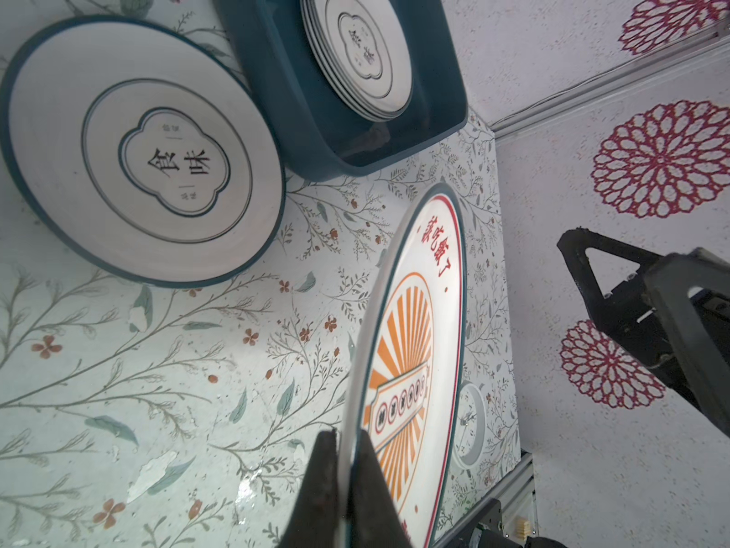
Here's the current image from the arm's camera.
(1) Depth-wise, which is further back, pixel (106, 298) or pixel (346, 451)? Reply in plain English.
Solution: Looking at pixel (106, 298) and pixel (346, 451), the one further back is pixel (106, 298).
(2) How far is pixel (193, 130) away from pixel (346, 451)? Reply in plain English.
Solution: The direct distance between pixel (193, 130) and pixel (346, 451) works out to 10.2 inches.
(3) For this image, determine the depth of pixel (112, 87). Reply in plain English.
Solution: Pixel (112, 87) is at a depth of 7.9 inches.
